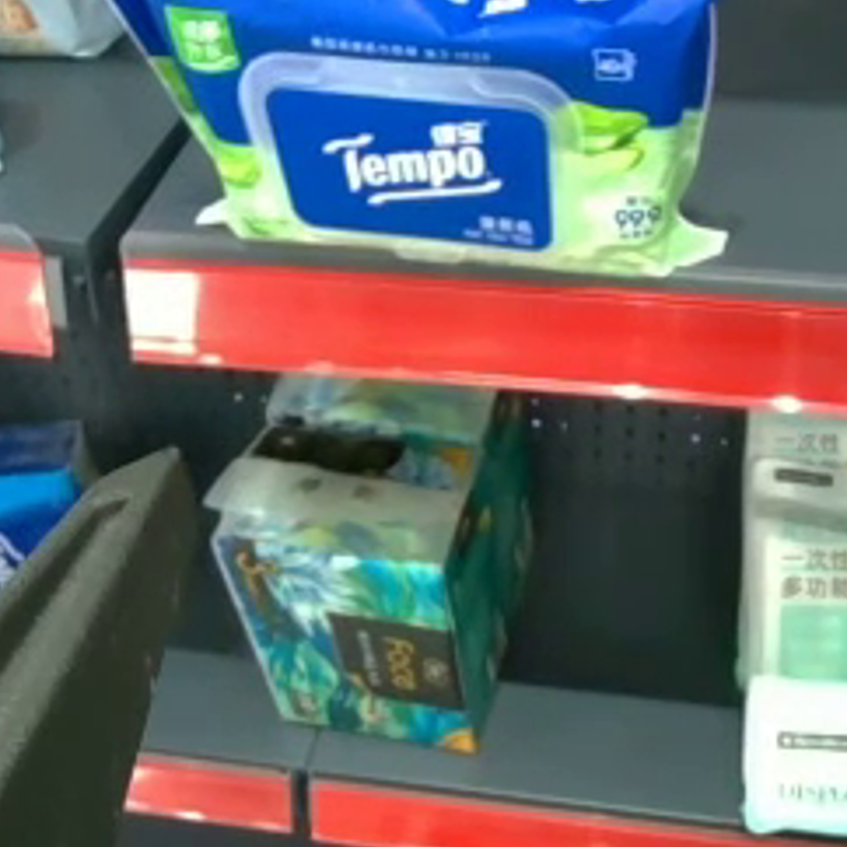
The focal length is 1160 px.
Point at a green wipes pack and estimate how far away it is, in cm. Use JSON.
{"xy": [442, 117], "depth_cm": 35.4}
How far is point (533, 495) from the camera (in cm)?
78.5
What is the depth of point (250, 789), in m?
0.70
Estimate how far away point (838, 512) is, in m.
0.70
